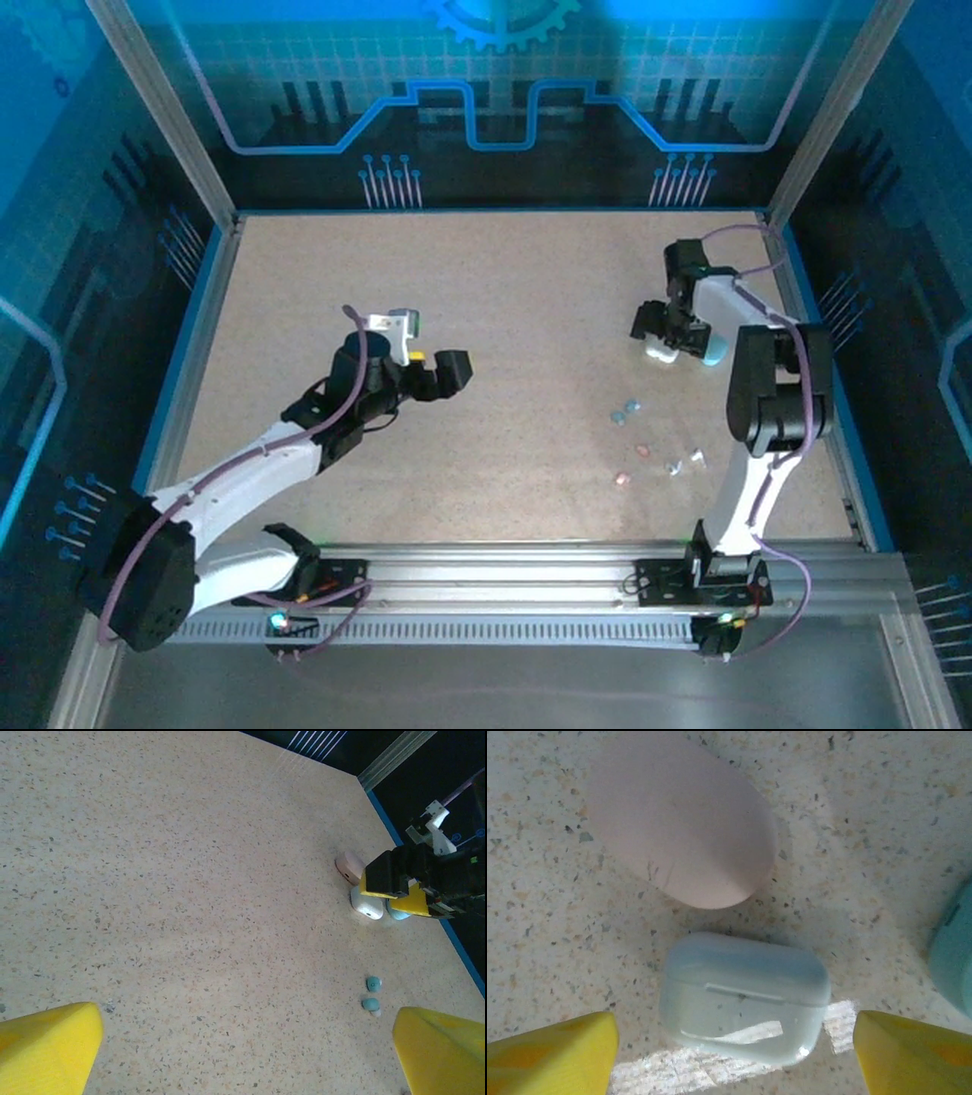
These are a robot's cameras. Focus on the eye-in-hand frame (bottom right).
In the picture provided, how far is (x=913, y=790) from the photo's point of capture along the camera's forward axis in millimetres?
101

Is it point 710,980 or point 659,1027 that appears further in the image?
point 659,1027

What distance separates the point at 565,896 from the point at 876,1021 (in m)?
0.12

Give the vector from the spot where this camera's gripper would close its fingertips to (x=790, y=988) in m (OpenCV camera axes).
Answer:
(0.018, -0.011, 0.003)

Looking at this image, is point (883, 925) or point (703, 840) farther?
point (883, 925)

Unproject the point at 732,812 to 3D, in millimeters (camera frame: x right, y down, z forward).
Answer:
(0, -29, 83)

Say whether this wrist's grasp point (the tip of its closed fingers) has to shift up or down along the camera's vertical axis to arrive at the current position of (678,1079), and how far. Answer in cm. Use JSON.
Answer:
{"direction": "down", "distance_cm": 3.8}

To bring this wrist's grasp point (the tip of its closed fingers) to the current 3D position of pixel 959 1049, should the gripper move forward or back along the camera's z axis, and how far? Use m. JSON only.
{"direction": "back", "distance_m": 0.024}

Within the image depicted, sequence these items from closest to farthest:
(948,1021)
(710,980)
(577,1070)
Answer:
(577,1070), (710,980), (948,1021)

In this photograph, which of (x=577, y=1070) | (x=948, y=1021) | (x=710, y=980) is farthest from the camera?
(x=948, y=1021)

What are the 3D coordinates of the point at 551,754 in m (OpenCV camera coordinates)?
(-0.065, -0.058, 0.106)

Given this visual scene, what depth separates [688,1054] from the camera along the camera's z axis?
12.8 centimetres

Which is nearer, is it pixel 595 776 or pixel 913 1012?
pixel 595 776

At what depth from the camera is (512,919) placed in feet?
0.40

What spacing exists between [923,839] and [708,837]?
0.254 ft

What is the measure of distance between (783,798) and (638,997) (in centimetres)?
9.7

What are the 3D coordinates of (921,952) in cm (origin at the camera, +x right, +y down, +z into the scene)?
(7.3, 1.4, 11.2)

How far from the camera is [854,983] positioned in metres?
0.12

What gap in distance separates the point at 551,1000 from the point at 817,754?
0.14 meters

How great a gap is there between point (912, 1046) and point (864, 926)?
5.3cm

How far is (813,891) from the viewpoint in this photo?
0.11 meters

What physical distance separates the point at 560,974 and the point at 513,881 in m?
0.04

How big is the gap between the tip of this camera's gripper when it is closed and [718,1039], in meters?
0.01

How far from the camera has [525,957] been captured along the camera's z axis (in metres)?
0.12

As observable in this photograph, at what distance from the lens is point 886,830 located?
0.343 feet

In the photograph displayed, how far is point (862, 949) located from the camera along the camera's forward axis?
0.373ft

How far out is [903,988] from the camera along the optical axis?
0.12 metres
